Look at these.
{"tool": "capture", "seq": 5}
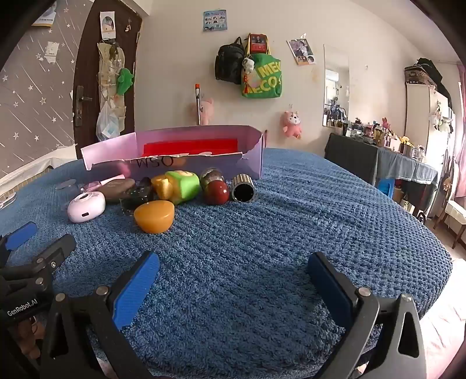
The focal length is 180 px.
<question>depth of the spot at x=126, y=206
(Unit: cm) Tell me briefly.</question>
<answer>The depth of the spot at x=126, y=206 is 16.1 centimeters.</answer>
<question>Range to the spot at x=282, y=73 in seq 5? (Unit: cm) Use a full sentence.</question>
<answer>The spot at x=282, y=73 in seq 5 has a depth from the camera of 118.5 centimeters.</answer>
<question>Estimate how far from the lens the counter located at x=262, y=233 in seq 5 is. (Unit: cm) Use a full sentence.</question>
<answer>The z-distance from the camera to the counter located at x=262, y=233 in seq 5 is 14.2 centimeters.</answer>
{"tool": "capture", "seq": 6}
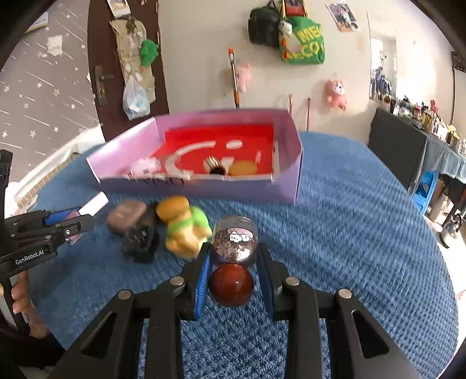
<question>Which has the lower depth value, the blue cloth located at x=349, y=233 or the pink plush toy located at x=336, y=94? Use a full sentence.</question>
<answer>Comparing the blue cloth located at x=349, y=233 and the pink plush toy located at x=336, y=94, the smaller distance from the camera belongs to the blue cloth.</answer>
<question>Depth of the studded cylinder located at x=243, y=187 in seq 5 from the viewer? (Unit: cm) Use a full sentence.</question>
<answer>Relative to the camera, the studded cylinder located at x=243, y=187 in seq 5 sits at a depth of 18.7 centimeters.</answer>
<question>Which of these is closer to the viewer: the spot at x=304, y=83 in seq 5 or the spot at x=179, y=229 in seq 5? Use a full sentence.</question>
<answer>In the comparison between the spot at x=304, y=83 in seq 5 and the spot at x=179, y=229 in seq 5, the closer to the camera is the spot at x=179, y=229 in seq 5.</answer>
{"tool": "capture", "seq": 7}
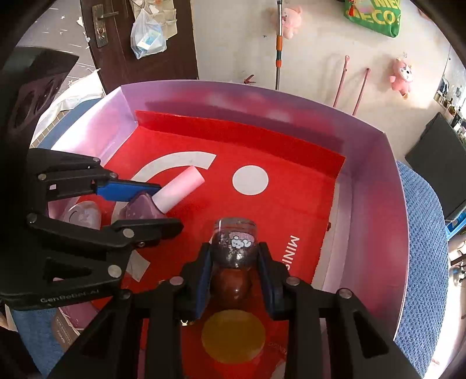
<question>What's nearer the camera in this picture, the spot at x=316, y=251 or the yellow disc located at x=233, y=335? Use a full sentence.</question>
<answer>Weighing the spot at x=316, y=251 against the yellow disc located at x=233, y=335 for camera distance, the nearer is the yellow disc located at x=233, y=335.</answer>
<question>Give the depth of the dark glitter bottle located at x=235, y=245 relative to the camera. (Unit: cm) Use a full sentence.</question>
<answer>The distance between the camera and the dark glitter bottle located at x=235, y=245 comes out to 10.1 centimeters.</answer>
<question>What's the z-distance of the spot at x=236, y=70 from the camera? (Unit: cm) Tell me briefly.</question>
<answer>The depth of the spot at x=236, y=70 is 103.9 centimeters.</answer>
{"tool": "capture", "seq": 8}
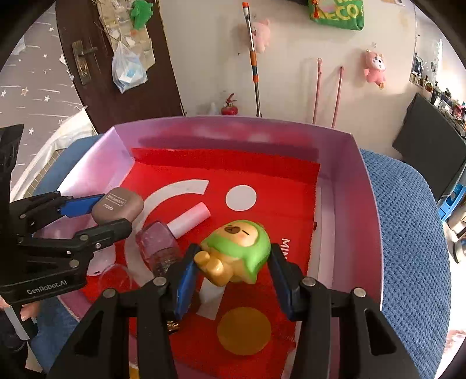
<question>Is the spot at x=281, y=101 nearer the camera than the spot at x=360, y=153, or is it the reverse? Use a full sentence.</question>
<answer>Between the spot at x=281, y=101 and the spot at x=360, y=153, the lens is nearest to the spot at x=360, y=153.</answer>
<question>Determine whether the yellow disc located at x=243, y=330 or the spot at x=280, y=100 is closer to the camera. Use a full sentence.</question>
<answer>The nearer to the camera, of the yellow disc located at x=243, y=330 and the spot at x=280, y=100, is the yellow disc located at x=243, y=330.</answer>
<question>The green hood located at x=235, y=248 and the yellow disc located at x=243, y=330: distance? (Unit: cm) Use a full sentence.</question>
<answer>A string stretched from the green hood located at x=235, y=248 to the yellow disc located at x=243, y=330 would measure 6.2 centimeters.</answer>
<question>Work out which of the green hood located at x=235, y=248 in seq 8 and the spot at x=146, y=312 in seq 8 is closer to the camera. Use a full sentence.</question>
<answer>Out of the green hood located at x=235, y=248 in seq 8 and the spot at x=146, y=312 in seq 8, closest to the camera is the spot at x=146, y=312 in seq 8.</answer>
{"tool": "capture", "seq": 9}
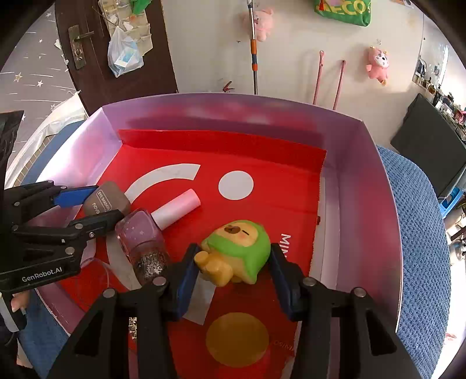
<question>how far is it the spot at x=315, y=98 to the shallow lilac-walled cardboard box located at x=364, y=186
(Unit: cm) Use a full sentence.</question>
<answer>Measured point to point, the spot at x=315, y=98 and the shallow lilac-walled cardboard box located at x=364, y=186 are 115.4 centimeters apart.</answer>
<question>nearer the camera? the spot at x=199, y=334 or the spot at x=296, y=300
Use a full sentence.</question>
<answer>From the camera's viewpoint, the closer of the spot at x=199, y=334 and the spot at x=296, y=300 is the spot at x=296, y=300.</answer>
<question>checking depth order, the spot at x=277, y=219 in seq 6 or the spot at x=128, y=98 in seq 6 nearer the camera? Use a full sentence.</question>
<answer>Checking the spot at x=277, y=219 in seq 6 against the spot at x=128, y=98 in seq 6, the one with less depth is the spot at x=277, y=219 in seq 6.</answer>
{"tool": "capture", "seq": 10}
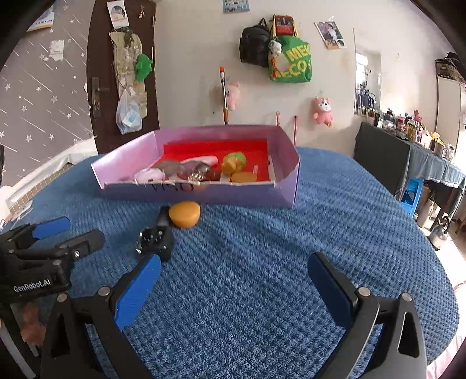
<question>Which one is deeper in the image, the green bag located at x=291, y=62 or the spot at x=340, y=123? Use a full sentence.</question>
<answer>Comparing how far the spot at x=340, y=123 and the green bag located at x=291, y=62 are from the camera, the farther is the spot at x=340, y=123.</answer>
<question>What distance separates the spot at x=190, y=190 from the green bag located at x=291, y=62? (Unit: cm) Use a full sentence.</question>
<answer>The spot at x=190, y=190 and the green bag located at x=291, y=62 are 125.2 centimeters apart.</answer>
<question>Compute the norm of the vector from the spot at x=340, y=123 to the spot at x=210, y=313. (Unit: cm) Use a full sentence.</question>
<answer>A string stretched from the spot at x=340, y=123 to the spot at x=210, y=313 would measure 162.4 centimeters.</answer>
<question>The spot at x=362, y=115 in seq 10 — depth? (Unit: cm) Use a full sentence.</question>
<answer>The spot at x=362, y=115 in seq 10 has a depth from the camera of 112.3 centimeters.</answer>
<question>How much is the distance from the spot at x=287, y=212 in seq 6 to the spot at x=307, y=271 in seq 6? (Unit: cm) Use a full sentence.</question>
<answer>In the real scene, the spot at x=287, y=212 in seq 6 and the spot at x=307, y=271 in seq 6 are separated by 7.4 centimeters, point to point.</answer>
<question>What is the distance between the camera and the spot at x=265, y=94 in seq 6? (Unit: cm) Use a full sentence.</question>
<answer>Seen from the camera, the spot at x=265, y=94 in seq 6 lies at a depth of 117.0 centimeters.</answer>
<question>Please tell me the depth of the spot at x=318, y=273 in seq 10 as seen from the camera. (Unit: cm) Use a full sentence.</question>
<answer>The distance from the camera to the spot at x=318, y=273 in seq 10 is 8.8 centimeters.</answer>
